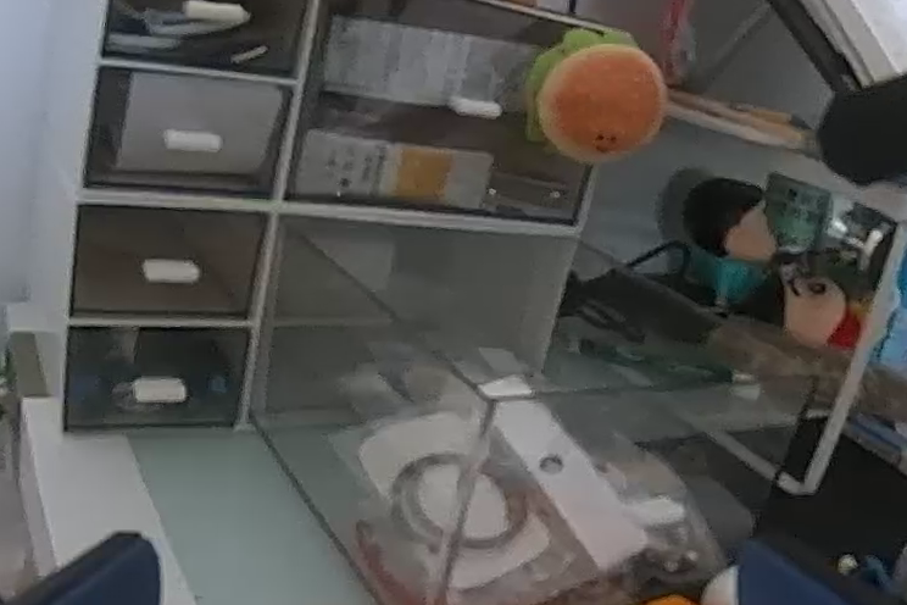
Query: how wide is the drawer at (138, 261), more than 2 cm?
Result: Yep
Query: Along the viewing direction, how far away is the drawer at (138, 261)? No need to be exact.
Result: Roughly 30 cm
